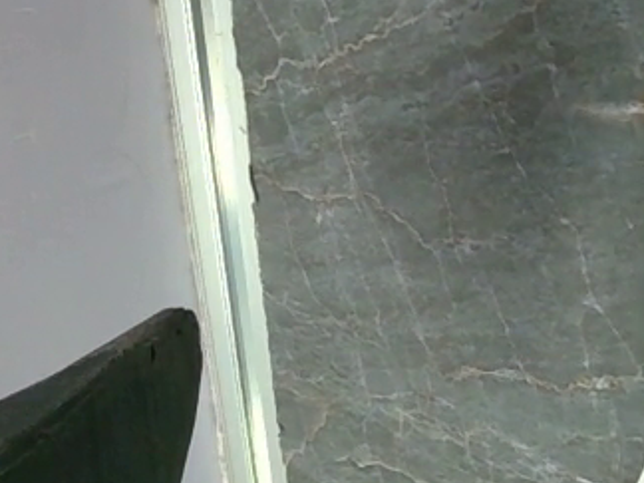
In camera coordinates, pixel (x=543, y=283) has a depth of 6.3 inches.
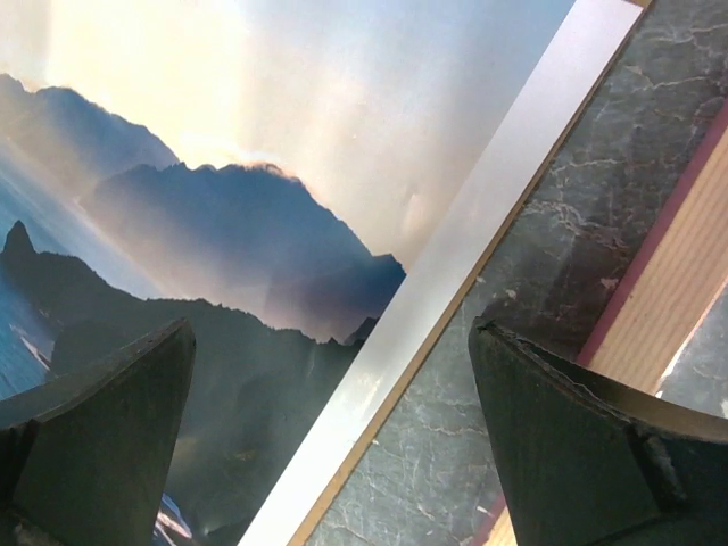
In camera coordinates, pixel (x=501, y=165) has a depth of 5.7 inches.
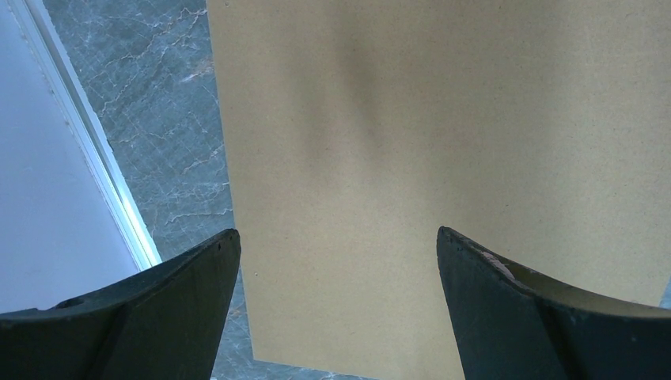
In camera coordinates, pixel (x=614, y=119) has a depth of 7.7 inches.
